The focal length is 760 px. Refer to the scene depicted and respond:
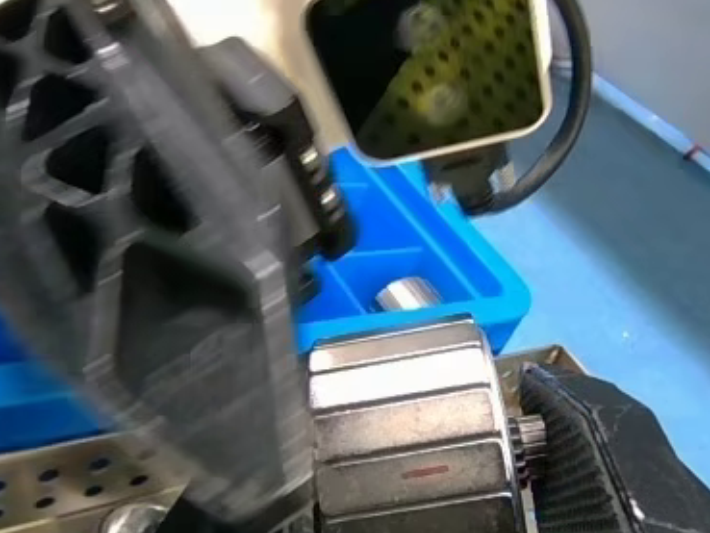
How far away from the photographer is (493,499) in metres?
0.08

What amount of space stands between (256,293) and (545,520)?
4.4 cm

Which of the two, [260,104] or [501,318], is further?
[501,318]

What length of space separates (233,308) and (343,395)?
0.02 metres

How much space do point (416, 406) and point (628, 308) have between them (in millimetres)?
397

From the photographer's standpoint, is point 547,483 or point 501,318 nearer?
point 547,483

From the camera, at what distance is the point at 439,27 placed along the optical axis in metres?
0.14

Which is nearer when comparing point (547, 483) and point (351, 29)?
point (547, 483)

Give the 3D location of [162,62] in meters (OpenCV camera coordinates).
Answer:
(-0.023, -0.025, 0.094)

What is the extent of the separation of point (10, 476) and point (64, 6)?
142mm

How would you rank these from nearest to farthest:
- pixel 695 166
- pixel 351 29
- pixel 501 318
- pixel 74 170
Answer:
pixel 74 170, pixel 351 29, pixel 501 318, pixel 695 166

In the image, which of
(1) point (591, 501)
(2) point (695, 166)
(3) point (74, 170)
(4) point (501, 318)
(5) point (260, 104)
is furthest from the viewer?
(2) point (695, 166)

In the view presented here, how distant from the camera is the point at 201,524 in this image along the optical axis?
0.07 metres

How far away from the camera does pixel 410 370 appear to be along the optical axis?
0.09 m

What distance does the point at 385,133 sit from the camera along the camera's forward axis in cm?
15.7

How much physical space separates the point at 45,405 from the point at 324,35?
0.12m

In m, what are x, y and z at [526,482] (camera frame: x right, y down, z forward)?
(0.021, 0.026, 0.092)

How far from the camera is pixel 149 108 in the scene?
88 mm

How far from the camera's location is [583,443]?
76mm

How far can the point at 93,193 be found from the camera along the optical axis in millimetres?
93

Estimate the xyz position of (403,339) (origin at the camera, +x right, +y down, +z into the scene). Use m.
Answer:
(0.006, 0.009, 0.094)

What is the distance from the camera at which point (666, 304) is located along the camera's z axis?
1.548 feet

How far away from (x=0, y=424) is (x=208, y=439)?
0.14 meters
